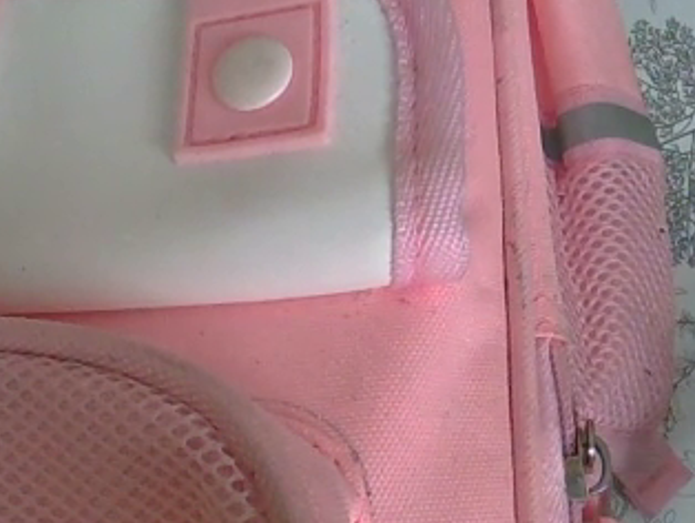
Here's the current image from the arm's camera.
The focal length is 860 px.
Measured in 3D, the distance from the spot at pixel column 25, row 25 to the spot at pixel column 445, row 371 is 88 mm.
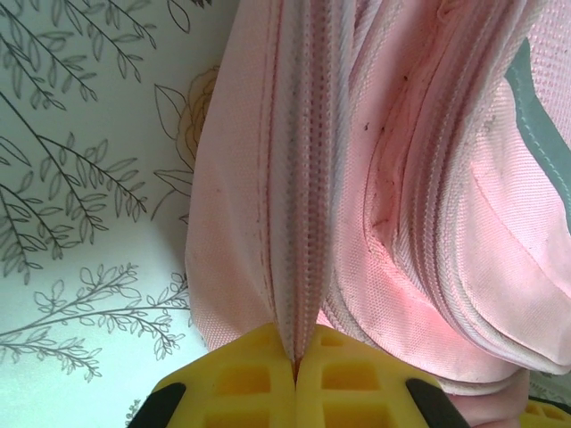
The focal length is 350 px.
Measured in 3D, the distance from the spot at pixel column 123, row 20 to the spot at pixel column 61, row 301 is 78 mm.
